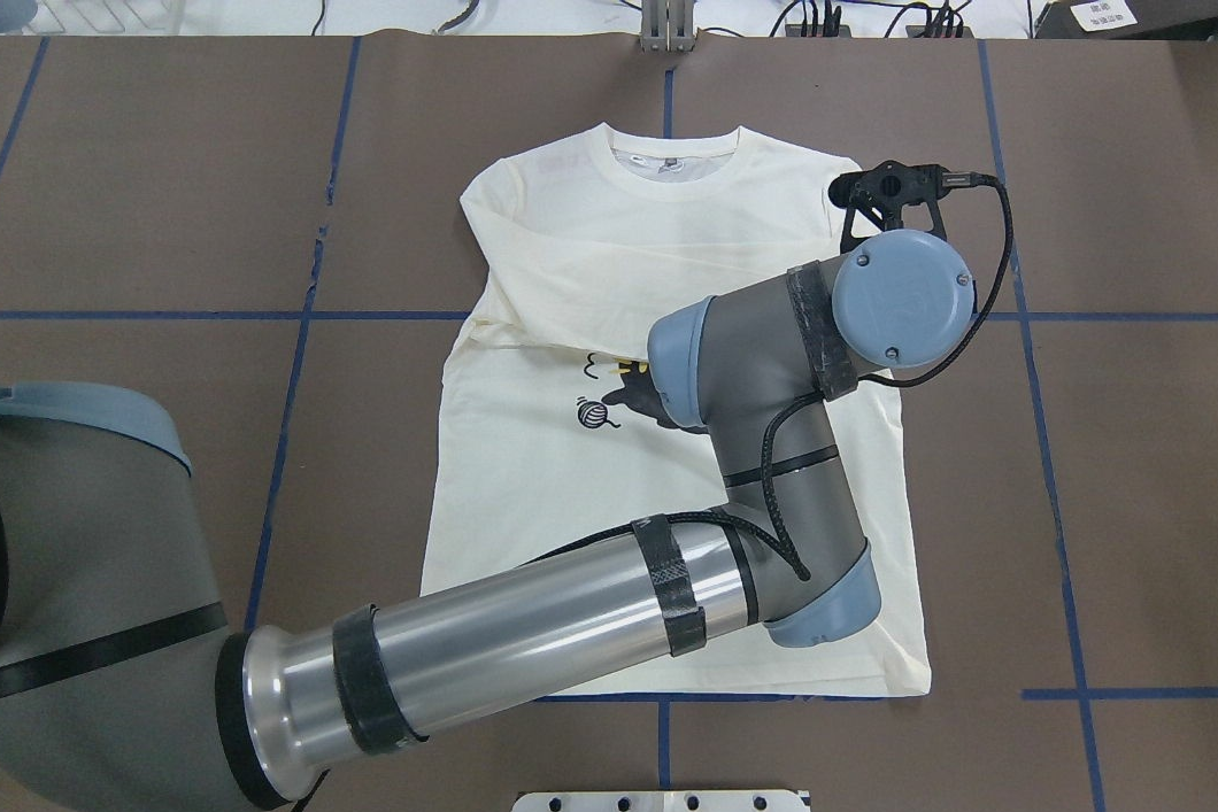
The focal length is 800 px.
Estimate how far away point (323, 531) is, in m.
0.812
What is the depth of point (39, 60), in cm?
102.4
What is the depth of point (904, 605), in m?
0.785
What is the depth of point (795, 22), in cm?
116.1
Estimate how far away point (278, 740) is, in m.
0.407
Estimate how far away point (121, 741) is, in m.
0.385
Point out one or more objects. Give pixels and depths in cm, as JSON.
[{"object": "aluminium frame post", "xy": [667, 25], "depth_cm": 98.9}]
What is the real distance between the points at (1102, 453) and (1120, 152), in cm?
39.5
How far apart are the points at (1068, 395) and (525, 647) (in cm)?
67.3
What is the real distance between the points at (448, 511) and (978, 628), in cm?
54.0
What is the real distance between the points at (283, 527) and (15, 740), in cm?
45.1
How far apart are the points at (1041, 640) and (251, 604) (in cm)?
77.2
